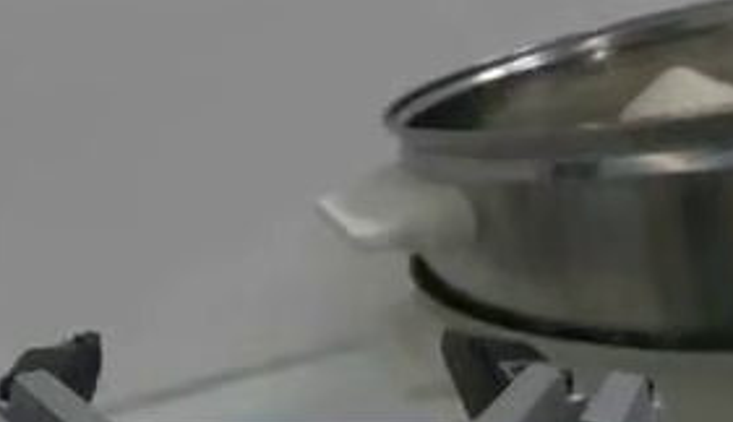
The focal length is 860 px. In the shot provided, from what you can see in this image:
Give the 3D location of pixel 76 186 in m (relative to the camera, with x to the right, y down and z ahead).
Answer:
(-0.225, -0.019, 0.641)

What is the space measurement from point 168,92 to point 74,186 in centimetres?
10.3

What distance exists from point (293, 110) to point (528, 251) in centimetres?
39.4

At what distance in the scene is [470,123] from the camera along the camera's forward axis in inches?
18.05

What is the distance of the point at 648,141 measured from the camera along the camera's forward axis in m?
0.264

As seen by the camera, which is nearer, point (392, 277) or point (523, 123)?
point (523, 123)

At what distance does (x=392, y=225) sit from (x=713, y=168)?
11.0 cm

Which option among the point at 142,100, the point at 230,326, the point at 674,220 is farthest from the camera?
the point at 230,326

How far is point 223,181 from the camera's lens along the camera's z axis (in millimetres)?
668

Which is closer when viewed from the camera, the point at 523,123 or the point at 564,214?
the point at 564,214

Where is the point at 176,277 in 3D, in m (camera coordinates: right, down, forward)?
(-0.153, 0.053, 0.676)

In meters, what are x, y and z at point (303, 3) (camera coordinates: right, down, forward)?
(-0.049, -0.160, 0.654)

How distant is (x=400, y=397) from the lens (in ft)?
2.038

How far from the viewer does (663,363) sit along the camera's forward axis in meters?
0.283

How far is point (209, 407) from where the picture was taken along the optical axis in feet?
2.146

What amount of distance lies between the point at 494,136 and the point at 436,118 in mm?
135

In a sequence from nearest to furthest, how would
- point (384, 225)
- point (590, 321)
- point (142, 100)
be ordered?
1. point (590, 321)
2. point (384, 225)
3. point (142, 100)

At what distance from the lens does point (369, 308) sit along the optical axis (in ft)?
2.362

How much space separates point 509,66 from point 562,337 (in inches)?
8.31

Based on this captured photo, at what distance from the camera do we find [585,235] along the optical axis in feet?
0.937

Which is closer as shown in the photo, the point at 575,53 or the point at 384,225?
the point at 384,225

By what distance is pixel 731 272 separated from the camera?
266 millimetres

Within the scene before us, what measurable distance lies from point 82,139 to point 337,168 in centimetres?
20.2
